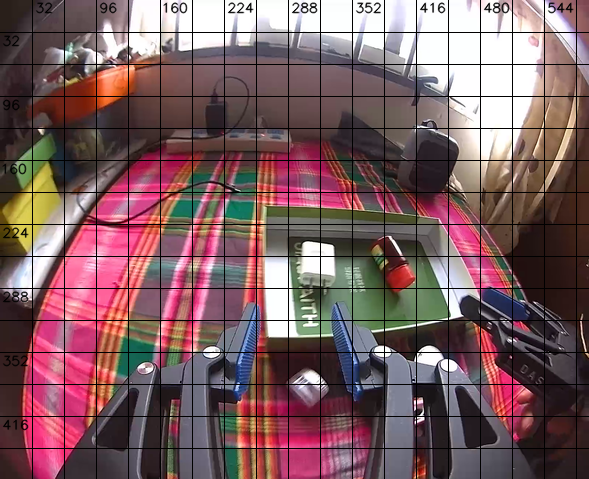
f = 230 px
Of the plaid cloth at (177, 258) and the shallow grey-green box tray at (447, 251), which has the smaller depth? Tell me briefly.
The plaid cloth is in front.
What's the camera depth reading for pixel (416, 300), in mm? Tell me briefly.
Depth: 224 mm.
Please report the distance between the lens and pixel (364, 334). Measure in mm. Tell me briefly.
Depth: 88 mm.
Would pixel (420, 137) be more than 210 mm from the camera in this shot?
Yes
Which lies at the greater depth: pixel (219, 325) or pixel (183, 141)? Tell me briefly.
I think pixel (183, 141).
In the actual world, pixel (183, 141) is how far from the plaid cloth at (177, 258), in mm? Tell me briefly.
Estimated: 286 mm.
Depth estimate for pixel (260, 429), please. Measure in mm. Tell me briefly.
The depth is 128 mm.
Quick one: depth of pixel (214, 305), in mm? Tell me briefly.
Its depth is about 192 mm.
